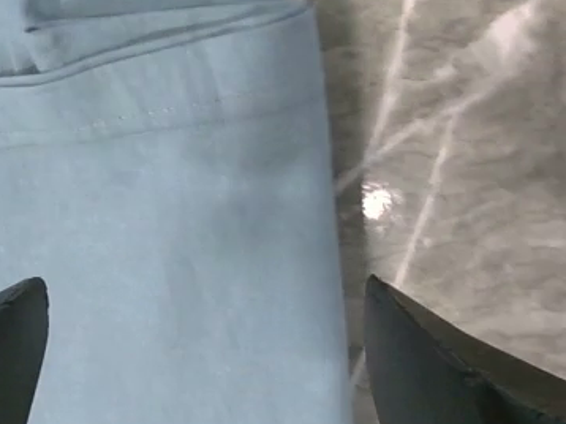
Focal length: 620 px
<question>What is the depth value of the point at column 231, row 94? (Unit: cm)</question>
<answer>18.6 cm.</answer>
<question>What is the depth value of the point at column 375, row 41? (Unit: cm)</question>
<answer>17.9 cm.</answer>
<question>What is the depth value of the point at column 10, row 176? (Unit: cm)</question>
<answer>24.0 cm.</answer>
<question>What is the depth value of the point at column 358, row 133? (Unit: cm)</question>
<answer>19.1 cm.</answer>
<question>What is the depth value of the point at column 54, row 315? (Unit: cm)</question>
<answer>24.7 cm.</answer>
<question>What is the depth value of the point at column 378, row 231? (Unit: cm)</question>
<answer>20.0 cm.</answer>
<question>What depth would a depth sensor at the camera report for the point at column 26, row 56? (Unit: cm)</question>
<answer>21.3 cm.</answer>
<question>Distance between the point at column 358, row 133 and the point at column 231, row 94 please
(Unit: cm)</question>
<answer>4.0 cm.</answer>
